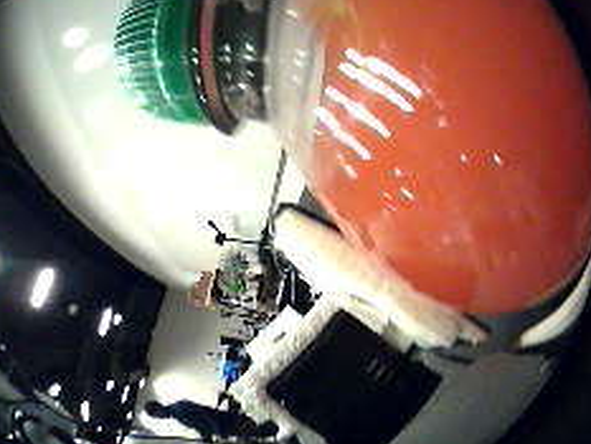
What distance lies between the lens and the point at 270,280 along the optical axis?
5.521 feet

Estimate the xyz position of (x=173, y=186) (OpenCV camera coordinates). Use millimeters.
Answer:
(-793, -214, 1091)

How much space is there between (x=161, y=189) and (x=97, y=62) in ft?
2.976

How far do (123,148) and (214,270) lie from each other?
2.129 m

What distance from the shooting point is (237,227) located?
147.0 cm

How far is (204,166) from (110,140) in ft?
2.178

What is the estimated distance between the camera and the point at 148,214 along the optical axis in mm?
1449

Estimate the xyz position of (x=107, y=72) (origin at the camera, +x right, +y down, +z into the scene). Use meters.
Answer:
(-0.798, -0.635, 0.410)

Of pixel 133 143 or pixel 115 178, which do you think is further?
pixel 115 178

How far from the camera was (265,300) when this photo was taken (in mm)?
1596

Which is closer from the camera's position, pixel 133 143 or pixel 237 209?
pixel 133 143

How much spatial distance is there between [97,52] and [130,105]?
317 mm

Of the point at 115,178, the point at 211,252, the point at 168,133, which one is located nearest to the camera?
the point at 168,133

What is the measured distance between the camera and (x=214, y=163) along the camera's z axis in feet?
2.993

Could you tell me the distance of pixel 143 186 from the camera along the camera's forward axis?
3.651 ft

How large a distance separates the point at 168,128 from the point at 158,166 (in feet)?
1.102

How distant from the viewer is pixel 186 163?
0.914m

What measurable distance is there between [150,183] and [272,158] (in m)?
0.916

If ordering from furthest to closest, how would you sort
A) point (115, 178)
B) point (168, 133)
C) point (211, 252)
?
point (211, 252), point (115, 178), point (168, 133)

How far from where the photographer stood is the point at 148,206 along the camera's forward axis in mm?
1332

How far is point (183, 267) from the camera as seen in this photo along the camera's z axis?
9.280 feet

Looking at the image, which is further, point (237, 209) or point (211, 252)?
point (211, 252)

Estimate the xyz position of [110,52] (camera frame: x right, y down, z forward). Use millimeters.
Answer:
(-722, -671, 338)
